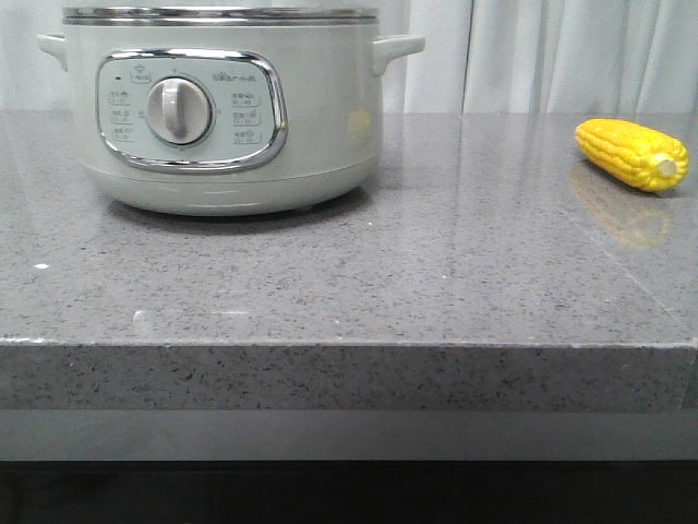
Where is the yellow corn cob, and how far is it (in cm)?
(640, 157), 43.2 cm
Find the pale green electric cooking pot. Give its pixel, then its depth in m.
(199, 111), 0.324 m
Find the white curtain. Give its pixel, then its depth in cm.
(474, 57), 80.1 cm
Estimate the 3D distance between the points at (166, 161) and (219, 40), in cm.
8.0
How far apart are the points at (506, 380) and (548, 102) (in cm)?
69.7
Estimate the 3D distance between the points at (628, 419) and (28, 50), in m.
0.903
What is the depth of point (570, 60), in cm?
79.7
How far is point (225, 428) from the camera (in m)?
0.294
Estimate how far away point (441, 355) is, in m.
0.251
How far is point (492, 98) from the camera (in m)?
0.829
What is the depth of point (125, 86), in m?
0.331
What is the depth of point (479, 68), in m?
0.806
